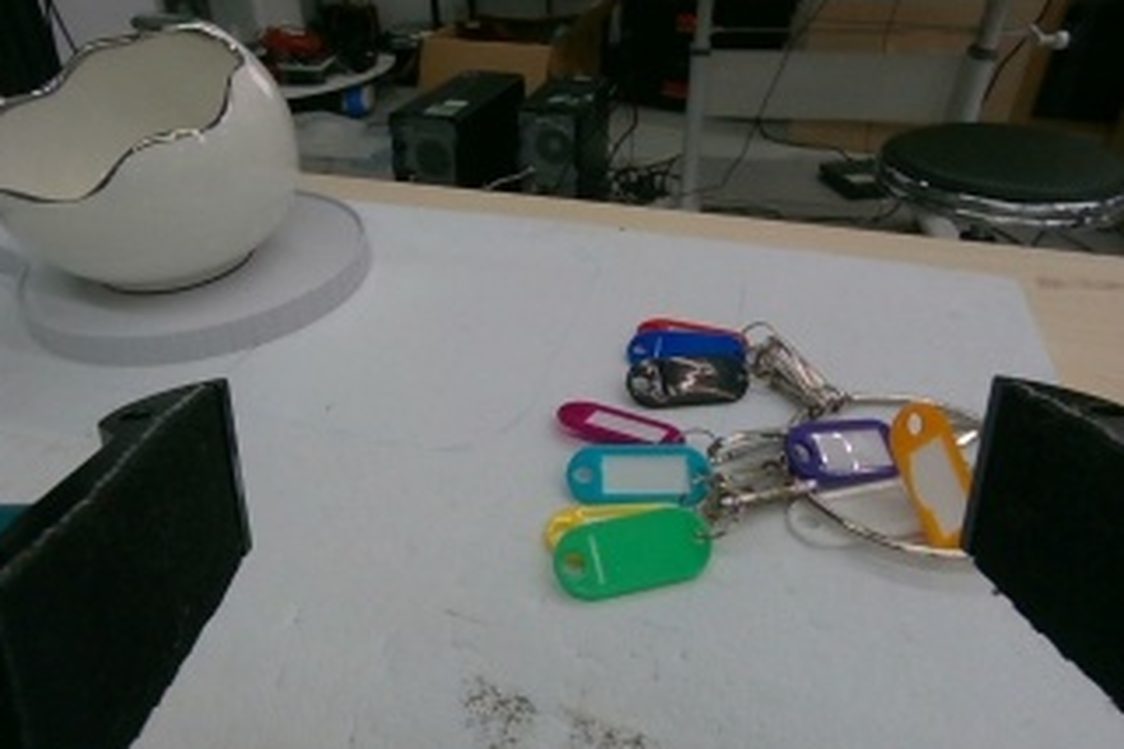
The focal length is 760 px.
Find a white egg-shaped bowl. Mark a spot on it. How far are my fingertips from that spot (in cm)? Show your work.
Where the fingertips would meet: pixel (581, 421), depth: about 11.2 cm
White egg-shaped bowl: pixel (138, 159), depth: about 28.9 cm
Forward = object depth - fingertip depth = 28.9 - 11.2 = 17.7 cm
Right of the fingertips: about -15.5 cm
Down from the fingertips: about -9.0 cm
Straight-line distance = sqrt(forward^2 + right^2 + down^2) = sqrt(17.7^2 + (-15.5)^2 + (-9.0)^2) = 25.2 cm
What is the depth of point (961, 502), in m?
0.224
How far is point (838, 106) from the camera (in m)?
1.960
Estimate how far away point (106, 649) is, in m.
0.063
